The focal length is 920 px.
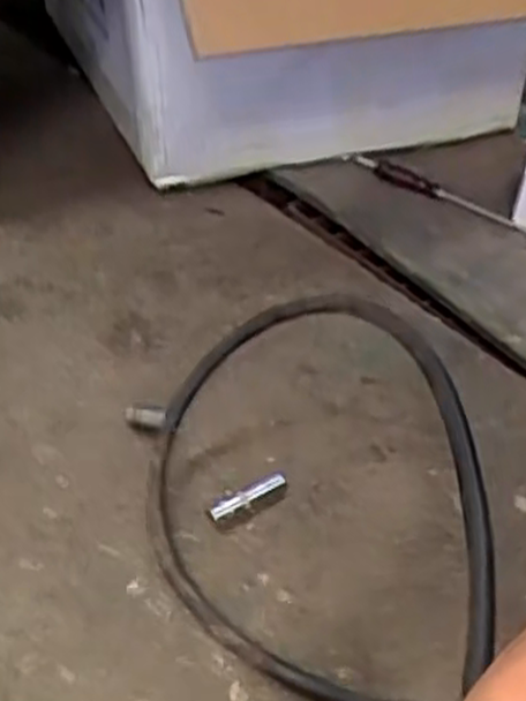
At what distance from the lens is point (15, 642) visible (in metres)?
0.75

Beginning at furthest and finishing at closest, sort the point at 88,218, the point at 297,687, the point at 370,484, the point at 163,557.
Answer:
1. the point at 88,218
2. the point at 370,484
3. the point at 163,557
4. the point at 297,687

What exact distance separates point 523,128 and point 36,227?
71.4 cm

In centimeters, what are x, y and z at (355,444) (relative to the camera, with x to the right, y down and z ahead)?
(9.4, 9.6, 92.3)

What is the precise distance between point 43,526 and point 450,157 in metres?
0.79

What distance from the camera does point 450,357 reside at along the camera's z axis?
1023 millimetres

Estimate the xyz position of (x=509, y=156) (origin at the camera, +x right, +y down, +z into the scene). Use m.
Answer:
(0.356, -0.280, 1.329)

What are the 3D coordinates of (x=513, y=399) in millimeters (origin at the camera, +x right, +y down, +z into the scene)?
(273, 53, 981)

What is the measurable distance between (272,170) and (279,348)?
0.38 metres

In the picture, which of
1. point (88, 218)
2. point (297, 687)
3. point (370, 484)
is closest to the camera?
point (297, 687)

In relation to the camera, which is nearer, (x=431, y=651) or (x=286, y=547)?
(x=431, y=651)

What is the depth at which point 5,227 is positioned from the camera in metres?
1.19

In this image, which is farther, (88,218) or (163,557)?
(88,218)

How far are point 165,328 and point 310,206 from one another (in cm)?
27.5

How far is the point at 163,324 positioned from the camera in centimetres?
107.7

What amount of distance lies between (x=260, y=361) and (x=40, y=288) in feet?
0.99

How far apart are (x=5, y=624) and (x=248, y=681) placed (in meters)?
0.21

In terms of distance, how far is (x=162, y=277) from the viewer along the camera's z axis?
1135mm

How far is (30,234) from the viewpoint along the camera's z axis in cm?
117.4

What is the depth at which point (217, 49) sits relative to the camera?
3.146 feet

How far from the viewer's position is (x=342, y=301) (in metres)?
0.76

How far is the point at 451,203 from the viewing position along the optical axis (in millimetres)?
1204
